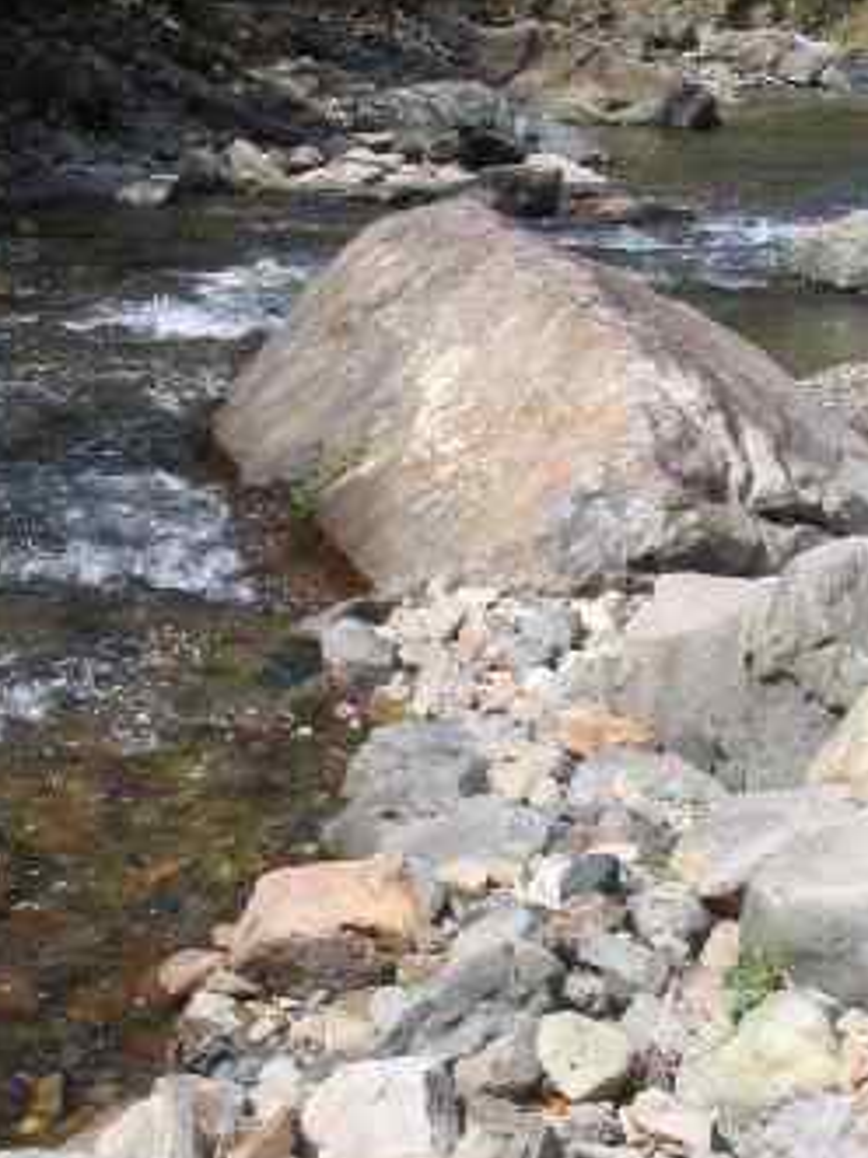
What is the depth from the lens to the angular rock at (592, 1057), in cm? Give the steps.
Opposite edges: (536, 1056), (636, 1056)
Actual size across the view ~ 16.4 cm
Size in the image = 636 - 536 = 100 px
Focal length ~ 2050 px
Depth = focal length * actual size / size in the image = 2050 * 16.4 / 100 = 336.2 cm
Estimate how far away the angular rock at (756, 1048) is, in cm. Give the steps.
Opposite edges: (677, 1089), (840, 1033)
Actual size across the view ~ 27.7 cm
Size in the image = sqrt((840 - 677)**2 + (1089 - 1033)**2) = 172 px
Depth = focal length * actual size / size in the image = 2050 * 27.7 / 172 = 330.1 cm
